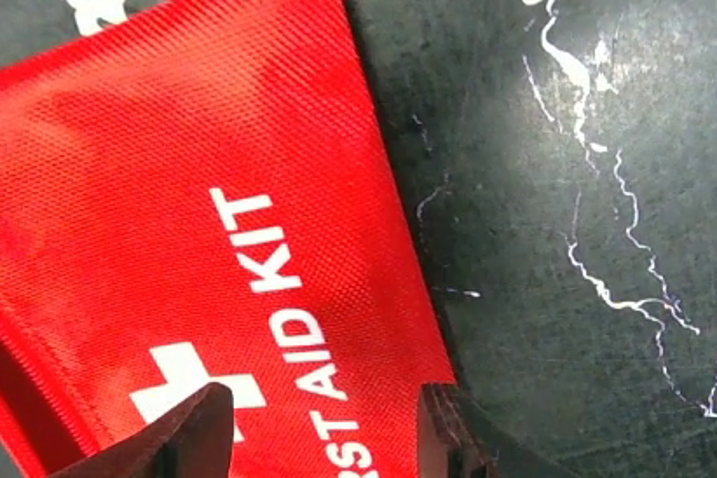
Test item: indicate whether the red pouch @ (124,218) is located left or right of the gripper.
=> Left
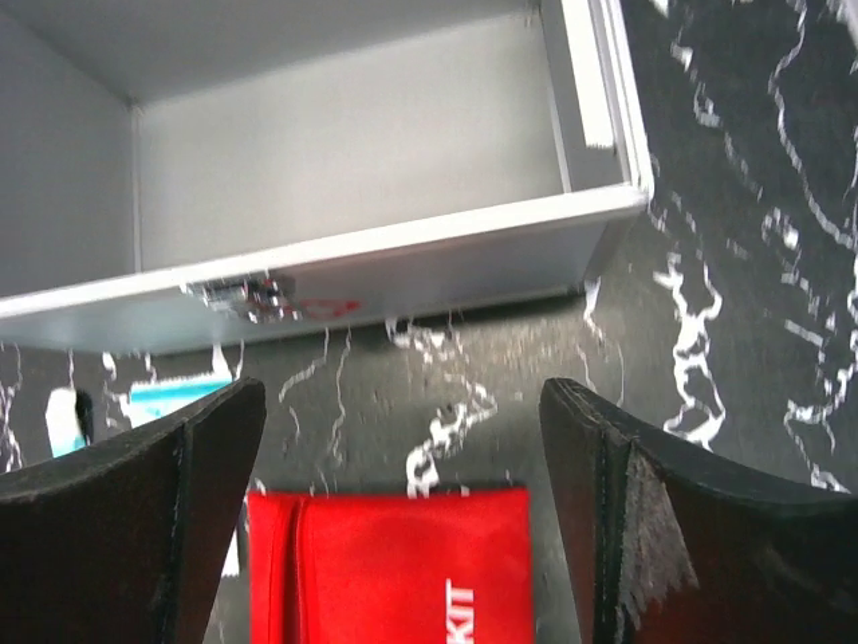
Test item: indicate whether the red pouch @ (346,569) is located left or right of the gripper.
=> Left
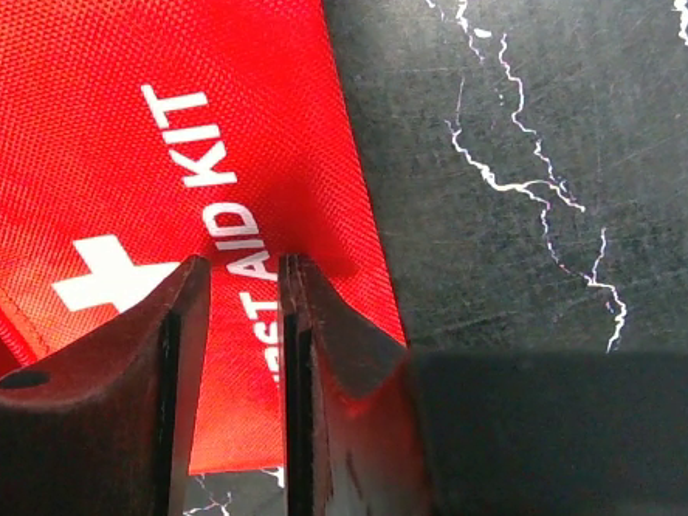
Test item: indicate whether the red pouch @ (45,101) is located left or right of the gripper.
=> Left
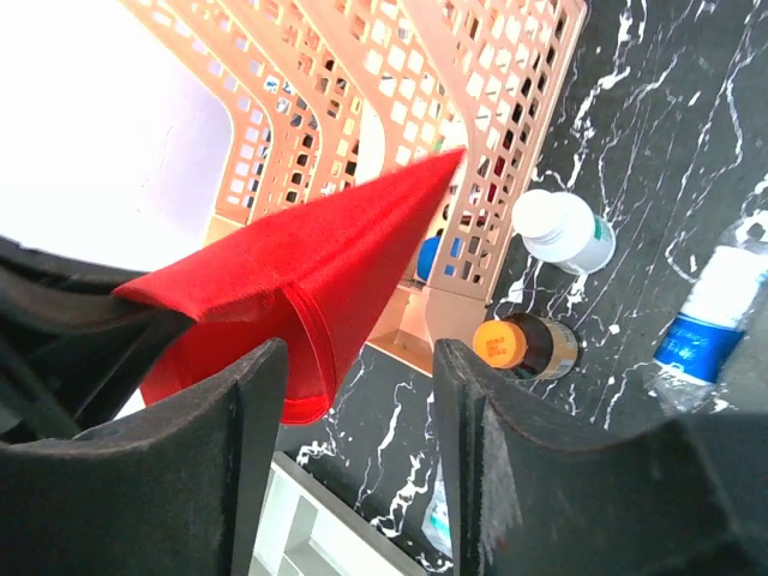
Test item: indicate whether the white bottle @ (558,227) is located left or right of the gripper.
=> Right
